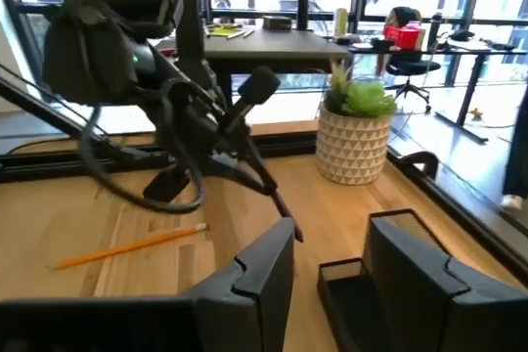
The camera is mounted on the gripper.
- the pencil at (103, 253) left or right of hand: Left
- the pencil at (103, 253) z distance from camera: 15.5 in
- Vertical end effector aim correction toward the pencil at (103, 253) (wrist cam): Down
